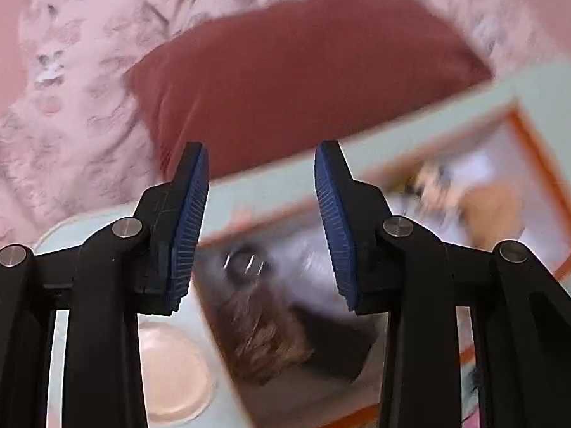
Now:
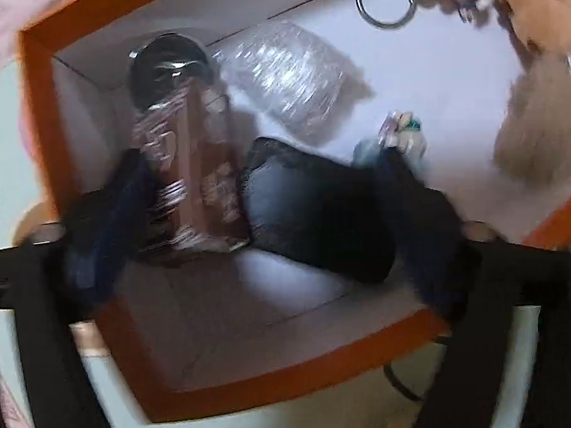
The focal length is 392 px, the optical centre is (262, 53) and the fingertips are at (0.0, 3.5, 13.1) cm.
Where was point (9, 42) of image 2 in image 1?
[72, 176]
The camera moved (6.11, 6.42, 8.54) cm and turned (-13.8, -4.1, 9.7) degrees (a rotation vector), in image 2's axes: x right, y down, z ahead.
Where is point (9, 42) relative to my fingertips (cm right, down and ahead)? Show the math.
Match in image 1: (72, 176)
Lens distortion: too large to triangulate
Estimated depth: about 25.5 cm
Right of the camera: about -19.3 cm
Down from the camera: about -0.9 cm
Offset = (right, down, depth) - fingertips = (-19.3, -0.9, 25.5) - (0.0, 3.5, 13.1) = (-19.3, -4.4, 12.4) cm
Between the fingers? no
